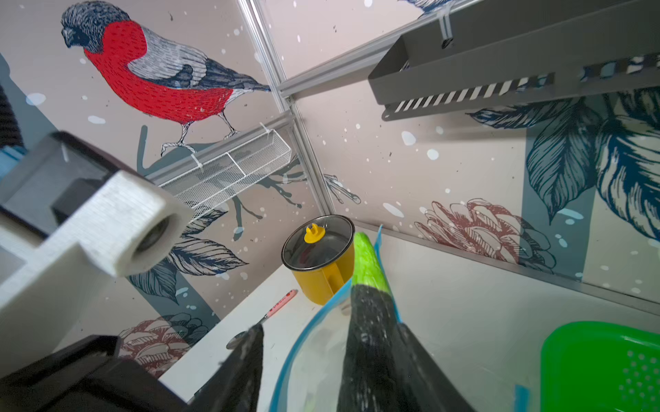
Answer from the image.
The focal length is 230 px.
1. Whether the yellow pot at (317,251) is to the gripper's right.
no
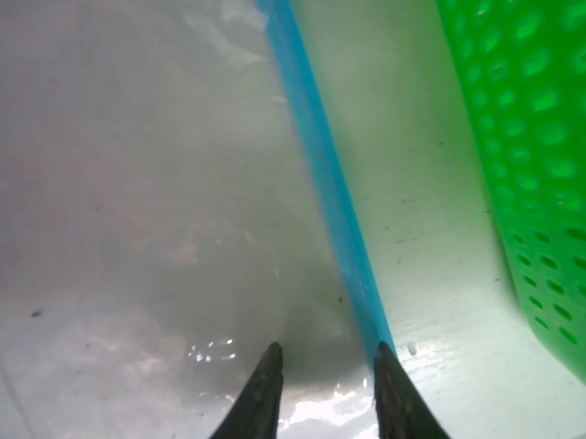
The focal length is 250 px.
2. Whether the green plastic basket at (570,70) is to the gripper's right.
yes
